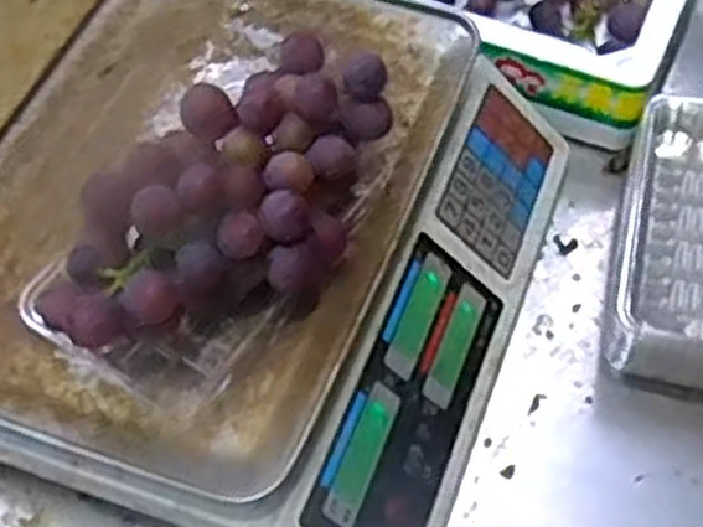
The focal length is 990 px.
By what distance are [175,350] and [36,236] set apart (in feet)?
0.38

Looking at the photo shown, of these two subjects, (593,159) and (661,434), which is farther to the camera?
(593,159)

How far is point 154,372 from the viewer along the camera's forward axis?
1.674 feet

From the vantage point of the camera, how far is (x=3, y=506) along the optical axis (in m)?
0.59

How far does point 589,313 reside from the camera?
2.072 feet

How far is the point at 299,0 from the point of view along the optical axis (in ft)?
2.10

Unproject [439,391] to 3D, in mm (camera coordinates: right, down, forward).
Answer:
(50, 73, 564)

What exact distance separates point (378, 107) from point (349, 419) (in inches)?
6.39

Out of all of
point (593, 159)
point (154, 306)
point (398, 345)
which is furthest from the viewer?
point (593, 159)

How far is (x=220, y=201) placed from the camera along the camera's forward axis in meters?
0.47

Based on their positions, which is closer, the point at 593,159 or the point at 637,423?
the point at 637,423

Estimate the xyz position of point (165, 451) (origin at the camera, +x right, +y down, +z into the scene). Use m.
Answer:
(-0.088, 0.090, 0.480)

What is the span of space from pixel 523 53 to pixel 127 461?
375mm

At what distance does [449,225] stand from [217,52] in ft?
0.61

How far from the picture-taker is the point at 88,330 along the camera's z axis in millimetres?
434

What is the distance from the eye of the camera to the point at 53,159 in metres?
0.58

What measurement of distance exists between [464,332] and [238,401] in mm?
154

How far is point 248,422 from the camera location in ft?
1.60

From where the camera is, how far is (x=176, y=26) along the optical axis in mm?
638

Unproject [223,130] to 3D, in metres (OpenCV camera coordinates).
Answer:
(-0.063, -0.066, 0.495)

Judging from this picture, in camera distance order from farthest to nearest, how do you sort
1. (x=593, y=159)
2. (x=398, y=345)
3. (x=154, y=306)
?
(x=593, y=159) → (x=398, y=345) → (x=154, y=306)

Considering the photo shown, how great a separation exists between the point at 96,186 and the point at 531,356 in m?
0.29
